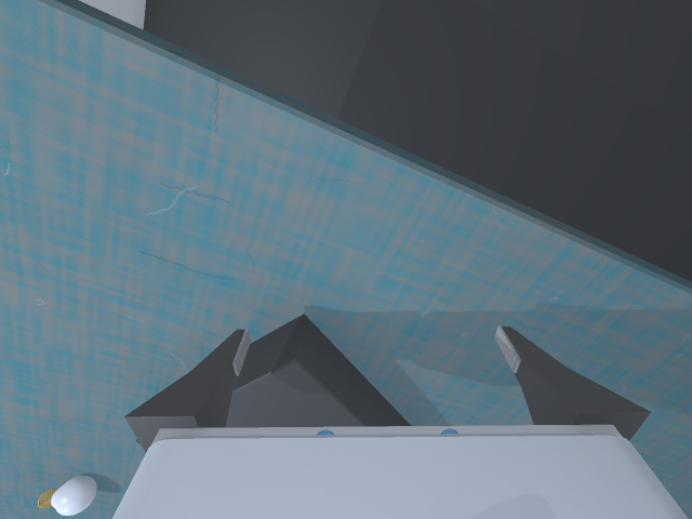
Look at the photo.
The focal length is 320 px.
If I'm looking through this camera, how far away is the bulb at (69, 496)?
A: 0.229 m
B: 0.729 m
C: 0.129 m
D: 0.409 m
-> A
What's the z-distance of the spot at (237, 125) from the camera?
A: 0.225 m
B: 0.122 m
-> B
Of the two, the spot at (652, 112) and the spot at (412, 316), which is closest to the camera?
A: the spot at (652, 112)
B: the spot at (412, 316)
-> B
What's the camera depth reading for the spot at (677, 193)?
A: 2.569 m
B: 0.914 m
C: 1.532 m
D: 4.307 m
-> B
